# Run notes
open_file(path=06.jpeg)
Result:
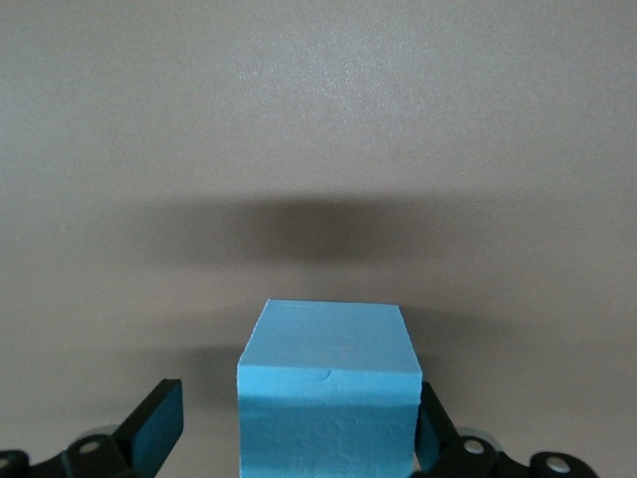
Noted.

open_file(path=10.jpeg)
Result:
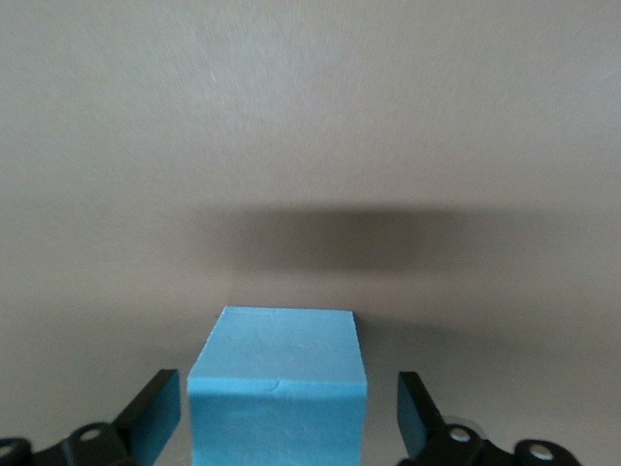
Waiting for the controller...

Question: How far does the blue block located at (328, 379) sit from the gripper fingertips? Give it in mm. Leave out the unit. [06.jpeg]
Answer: 49

